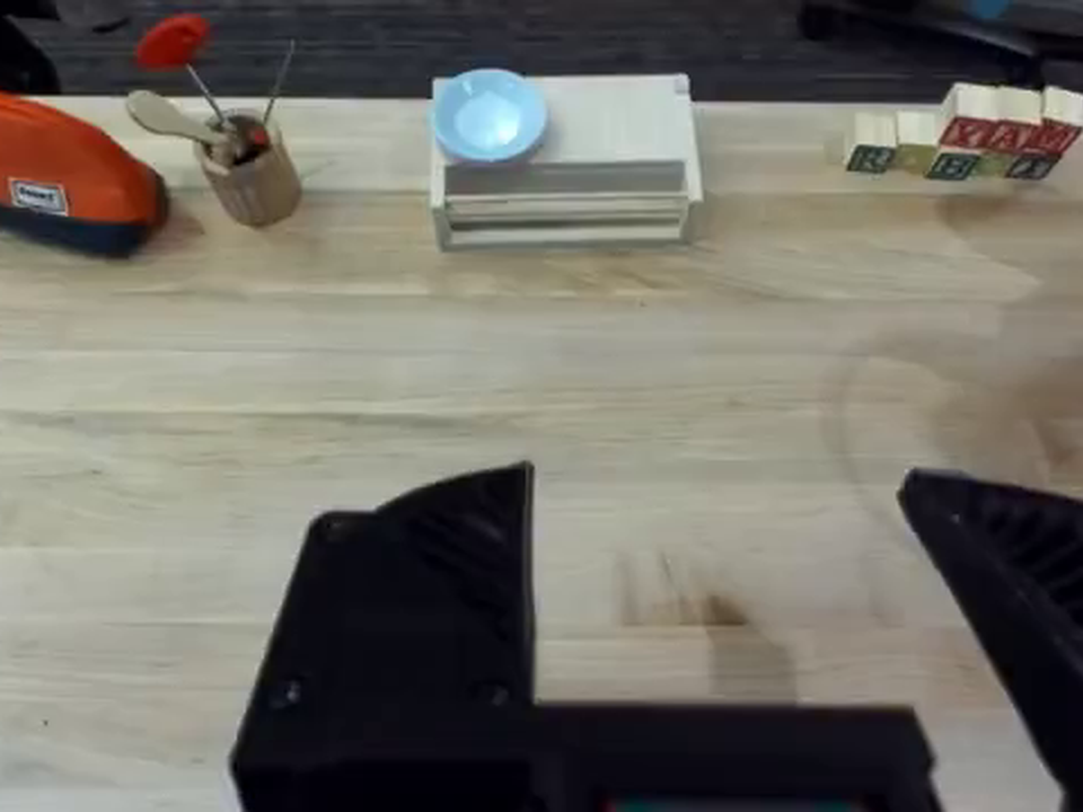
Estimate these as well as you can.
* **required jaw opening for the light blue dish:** 8 cm.
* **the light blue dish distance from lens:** 57 cm.
